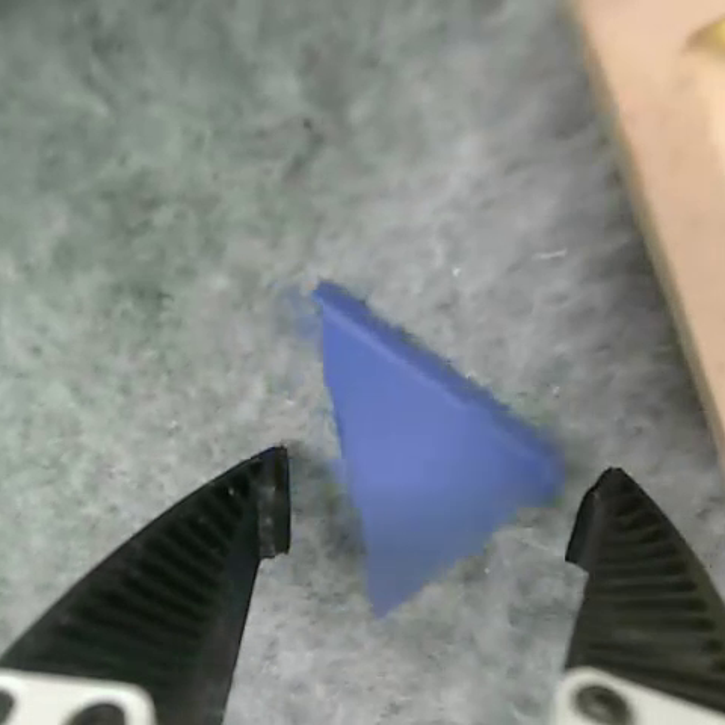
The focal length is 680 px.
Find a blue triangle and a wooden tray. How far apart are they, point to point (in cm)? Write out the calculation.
Blue triangle: at (441, 464), depth: about 12.2 cm
Wooden tray: at (707, 120), depth: about 8.5 cm
Gap in the image plane: about 5.6 cm
Depth gap = 12.2 - 8.5 = 3.7 cm
Straight-line distance = sqrt(gap in the image plane^2 + depth gap^2) = sqrt(5.6^2 + 3.7^2) = 6.7 cm
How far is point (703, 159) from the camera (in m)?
0.09
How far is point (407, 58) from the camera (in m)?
0.09
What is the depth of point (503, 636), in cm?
14.2
